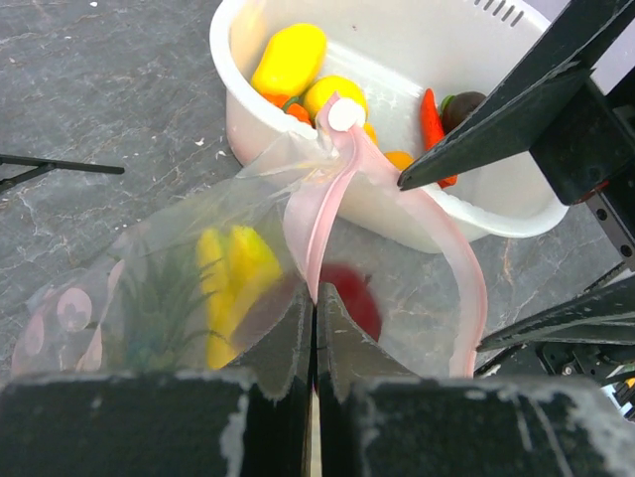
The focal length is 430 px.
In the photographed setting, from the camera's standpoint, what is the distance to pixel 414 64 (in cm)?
53.6

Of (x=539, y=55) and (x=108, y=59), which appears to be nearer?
(x=539, y=55)

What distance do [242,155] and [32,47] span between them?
0.804ft

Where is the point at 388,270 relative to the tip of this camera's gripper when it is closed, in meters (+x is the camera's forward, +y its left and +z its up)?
(0.318, -0.078, -0.016)

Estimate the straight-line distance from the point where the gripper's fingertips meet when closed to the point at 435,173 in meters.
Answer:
0.10

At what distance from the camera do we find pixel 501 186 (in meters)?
0.47

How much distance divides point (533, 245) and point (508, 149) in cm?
37.4

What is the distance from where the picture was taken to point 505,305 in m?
0.50

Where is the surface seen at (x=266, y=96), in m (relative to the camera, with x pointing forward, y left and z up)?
(0.455, 0.054, 0.150)

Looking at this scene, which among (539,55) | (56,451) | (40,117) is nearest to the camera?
(56,451)

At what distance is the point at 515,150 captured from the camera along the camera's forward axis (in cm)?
22.0

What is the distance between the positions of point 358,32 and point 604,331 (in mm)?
451

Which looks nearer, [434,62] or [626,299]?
[626,299]

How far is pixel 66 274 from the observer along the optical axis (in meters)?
0.38

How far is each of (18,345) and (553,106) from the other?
40.8 centimetres

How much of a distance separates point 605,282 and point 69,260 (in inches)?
24.63

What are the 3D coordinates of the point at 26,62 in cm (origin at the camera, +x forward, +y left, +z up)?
(43.0, 29.3, 17.7)

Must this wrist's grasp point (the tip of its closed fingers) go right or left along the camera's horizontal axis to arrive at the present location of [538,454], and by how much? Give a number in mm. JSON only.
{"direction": "right", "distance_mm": 16}

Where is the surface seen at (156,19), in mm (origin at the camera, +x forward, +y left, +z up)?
(492, 185, 252)

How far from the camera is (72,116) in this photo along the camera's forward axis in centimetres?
42.5

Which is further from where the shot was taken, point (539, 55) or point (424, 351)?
point (424, 351)

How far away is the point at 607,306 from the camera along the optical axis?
5.98 inches

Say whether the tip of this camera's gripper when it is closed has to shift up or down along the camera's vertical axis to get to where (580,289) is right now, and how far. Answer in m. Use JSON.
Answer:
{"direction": "down", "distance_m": 0.046}

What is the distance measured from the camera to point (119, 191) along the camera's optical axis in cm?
41.3

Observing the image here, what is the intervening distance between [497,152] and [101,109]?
39.2 centimetres

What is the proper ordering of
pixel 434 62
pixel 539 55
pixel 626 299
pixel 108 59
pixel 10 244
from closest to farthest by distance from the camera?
pixel 626 299 → pixel 539 55 → pixel 10 244 → pixel 108 59 → pixel 434 62

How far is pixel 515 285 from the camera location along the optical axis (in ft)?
1.67
